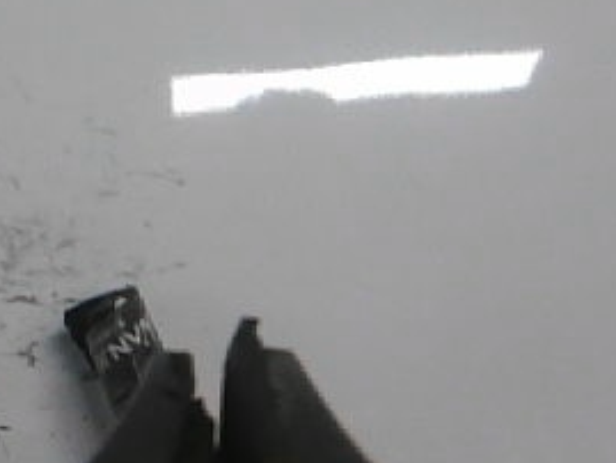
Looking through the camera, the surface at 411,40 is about 34.2 cm away.
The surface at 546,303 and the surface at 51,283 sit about 15.2 cm from each other.
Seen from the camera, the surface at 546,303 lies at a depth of 35.7 cm.
